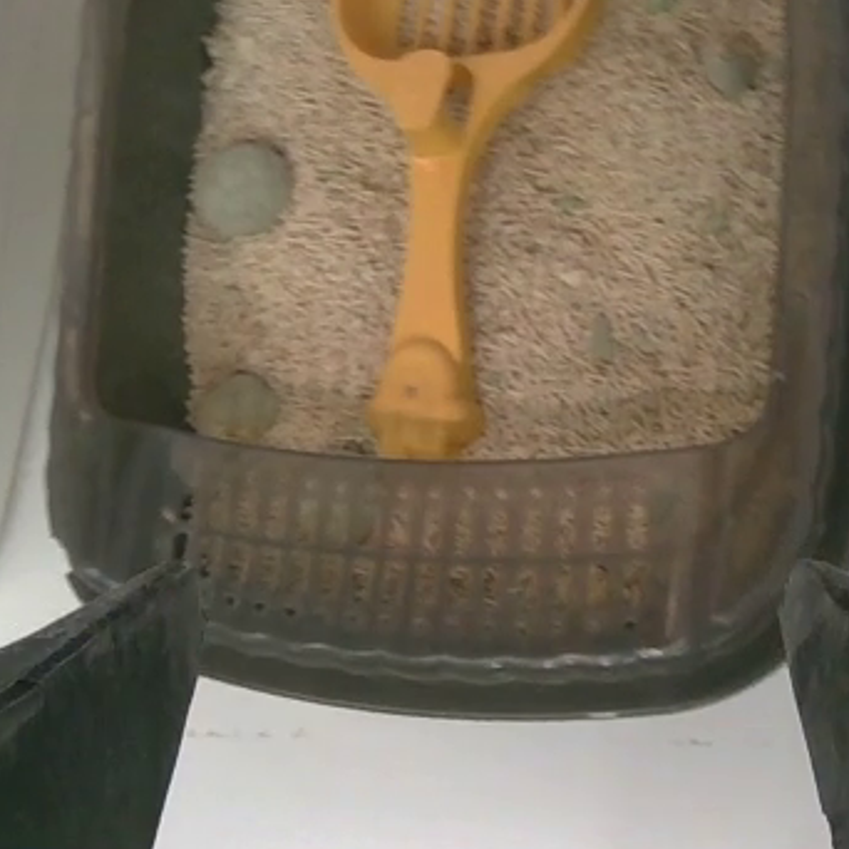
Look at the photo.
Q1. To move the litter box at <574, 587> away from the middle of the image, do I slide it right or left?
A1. Right.

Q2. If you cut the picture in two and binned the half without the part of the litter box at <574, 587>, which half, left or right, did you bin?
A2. Left.

